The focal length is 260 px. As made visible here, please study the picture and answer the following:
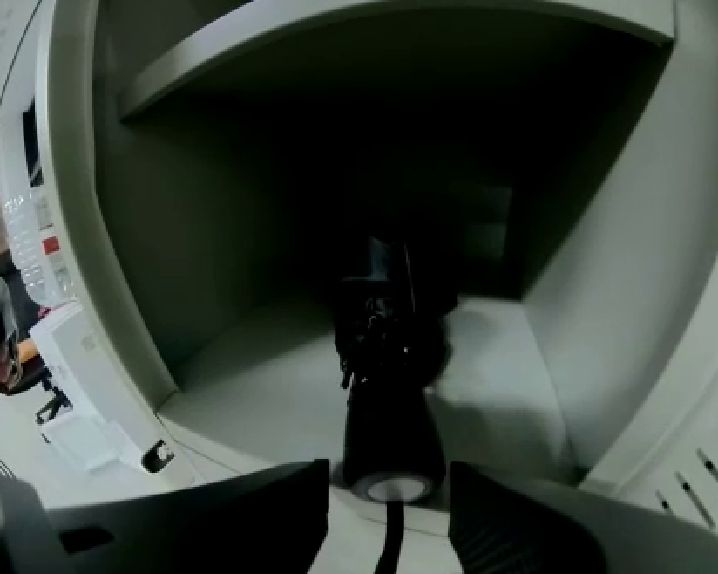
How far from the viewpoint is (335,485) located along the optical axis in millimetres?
101

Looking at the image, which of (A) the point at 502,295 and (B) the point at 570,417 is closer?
(B) the point at 570,417

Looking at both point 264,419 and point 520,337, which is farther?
point 520,337

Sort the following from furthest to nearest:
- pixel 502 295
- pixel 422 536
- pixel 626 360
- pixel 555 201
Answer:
pixel 502 295
pixel 555 201
pixel 422 536
pixel 626 360

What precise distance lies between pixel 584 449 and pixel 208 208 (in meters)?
0.318

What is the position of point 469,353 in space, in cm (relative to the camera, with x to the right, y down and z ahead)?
(8.6, 5.0, 18.9)

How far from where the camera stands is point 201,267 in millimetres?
219

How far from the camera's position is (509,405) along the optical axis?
13.5 centimetres

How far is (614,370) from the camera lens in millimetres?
83

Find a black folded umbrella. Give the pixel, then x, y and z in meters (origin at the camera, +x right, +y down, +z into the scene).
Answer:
(387, 370), at (0.012, 0.036, 0.109)

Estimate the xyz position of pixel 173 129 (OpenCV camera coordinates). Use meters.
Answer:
(-0.145, -0.127, 0.177)

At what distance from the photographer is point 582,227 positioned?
0.444 feet

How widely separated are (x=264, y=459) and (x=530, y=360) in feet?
0.649

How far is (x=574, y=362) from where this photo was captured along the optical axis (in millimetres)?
123

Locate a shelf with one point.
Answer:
(401, 2)

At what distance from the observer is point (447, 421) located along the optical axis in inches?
5.16

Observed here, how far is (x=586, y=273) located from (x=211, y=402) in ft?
0.829

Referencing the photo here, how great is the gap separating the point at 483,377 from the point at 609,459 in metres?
0.115

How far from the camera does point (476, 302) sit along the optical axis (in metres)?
0.274
